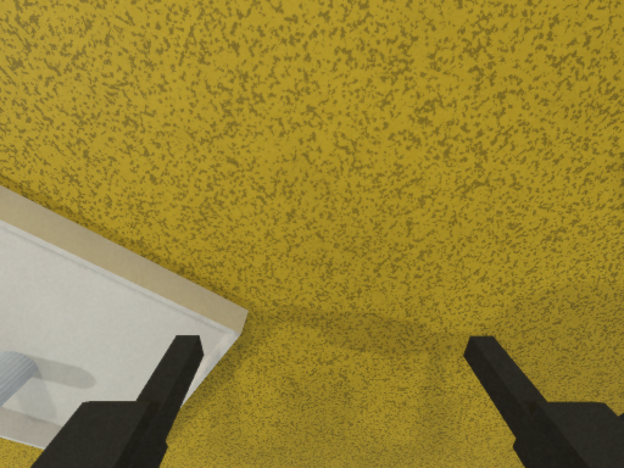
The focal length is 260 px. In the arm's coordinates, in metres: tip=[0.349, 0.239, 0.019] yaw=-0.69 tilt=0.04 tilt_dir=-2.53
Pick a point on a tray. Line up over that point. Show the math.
Tray: pixel (90, 318)
Spot straight below the gripper: (330, 297)
Gap right in the picture ≈ -0.128 m
Gap up in the picture ≈ -0.015 m
Picture right, in the arm's axes = (cos(yaw), sin(yaw)) = (cos(-0.69), sin(-0.69)) = (0.771, -0.637)
Picture up, in the arm's axes = (-sin(yaw), cos(yaw)) = (0.637, 0.771)
Move = gap right × picture right + gap up × picture up = -0.128 × (0.771, -0.637) + (-0.015) × (0.637, 0.771) = (-0.108, 0.070) m
Goal = tip + move = (0.349, 0.239) + (-0.108, 0.070) = (0.241, 0.309) m
Distance to move = √((-0.108)² + 0.070²) = 0.129 m
Lined up before the move (within 0.02 m)? 0.129 ≥ 0.02, so no
